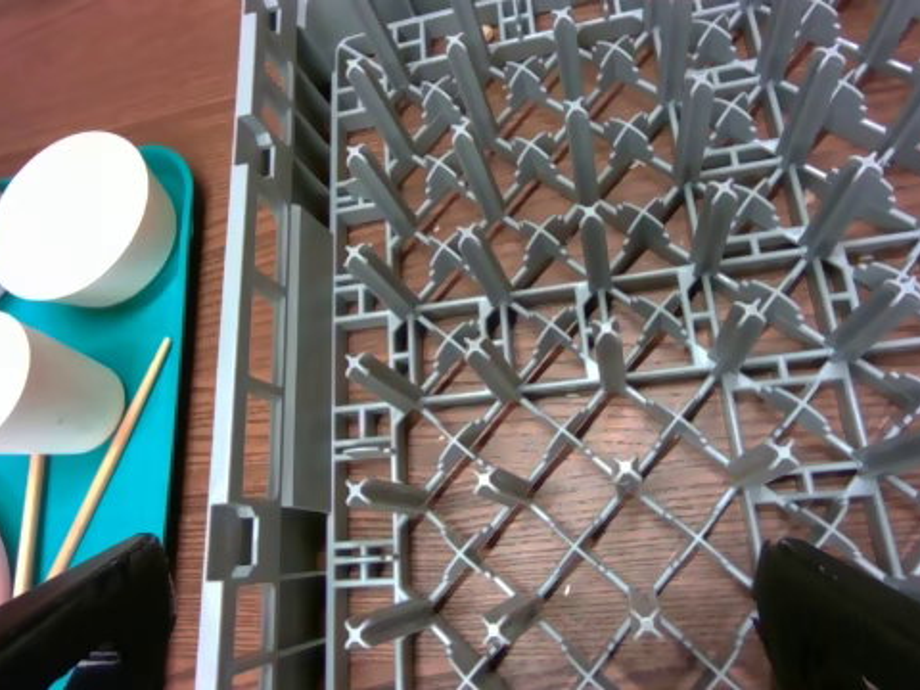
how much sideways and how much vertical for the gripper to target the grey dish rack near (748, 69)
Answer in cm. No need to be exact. 16 cm to the right and 7 cm up should do it.
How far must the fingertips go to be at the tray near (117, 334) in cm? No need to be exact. Roughly 40 cm.
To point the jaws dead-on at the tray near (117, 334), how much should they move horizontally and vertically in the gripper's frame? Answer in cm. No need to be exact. To center the tray near (117, 334) on the tool axis, the gripper moves 23 cm to the left and 10 cm down.
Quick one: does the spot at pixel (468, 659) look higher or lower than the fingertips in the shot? In the shot, the spot at pixel (468, 659) appears lower than the fingertips.
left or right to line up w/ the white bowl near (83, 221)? Left, judging by the image.
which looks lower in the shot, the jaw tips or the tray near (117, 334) In the shot, the jaw tips appear lower than the tray near (117, 334).
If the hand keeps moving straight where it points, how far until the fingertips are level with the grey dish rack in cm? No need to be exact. That'd be 30 cm.
